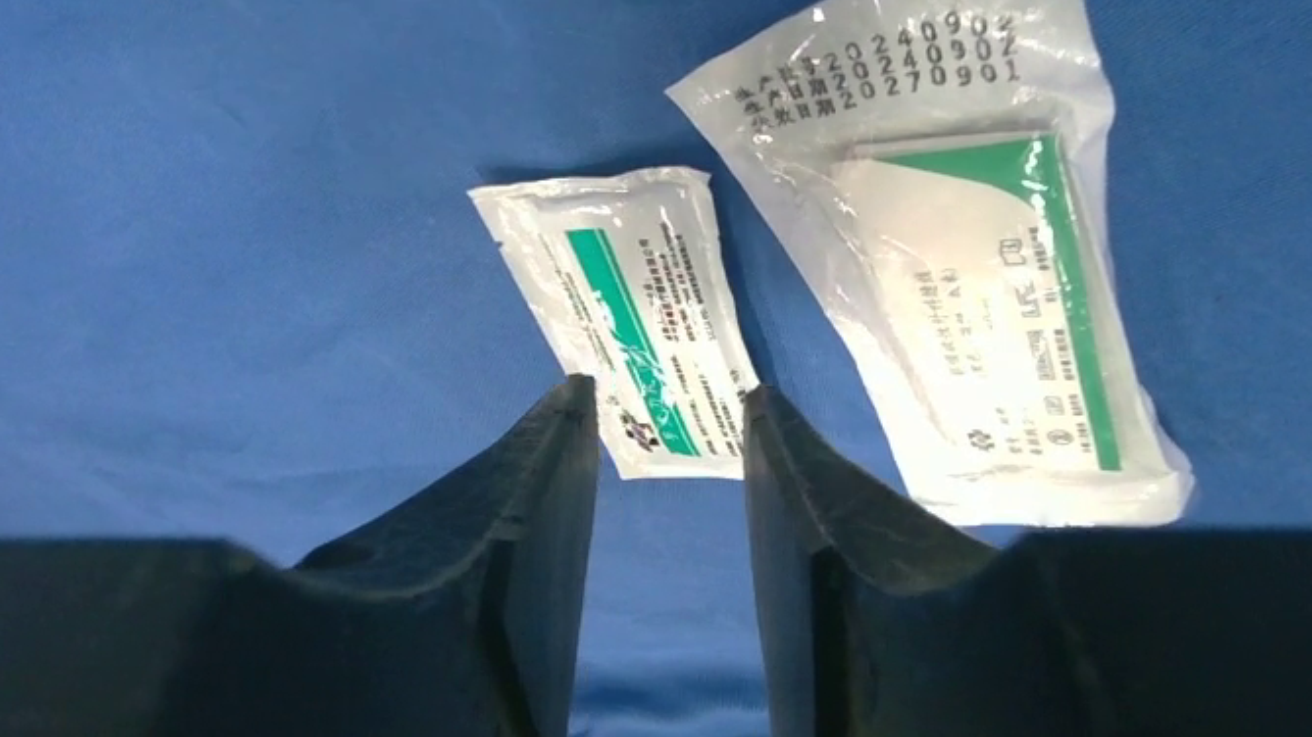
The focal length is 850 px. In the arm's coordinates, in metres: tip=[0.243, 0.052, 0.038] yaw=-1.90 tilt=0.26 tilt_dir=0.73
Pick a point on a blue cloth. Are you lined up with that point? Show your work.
Blue cloth: at (234, 34)
Where the gripper would land: (696, 311)
Gap right in the picture ≈ -0.083 m
Gap up in the picture ≈ 0.049 m
Picture right, in the arm's axes = (cos(yaw), sin(yaw)) = (cos(-1.90), sin(-1.90)) = (-0.323, -0.946)
Picture up, in the arm's axes = (-sin(yaw), cos(yaw)) = (0.946, -0.323)
Move = gap right × picture right + gap up × picture up = -0.083 × (-0.323, -0.946) + 0.049 × (0.946, -0.323) = (0.073, 0.063) m
Goal = tip + move = (0.243, 0.052) + (0.073, 0.063) = (0.316, 0.115) m
Length of the move = √(0.073² + 0.063²) = 0.096 m
Lined up (within 0.02 m)? 0.096 ≥ 0.02, so no
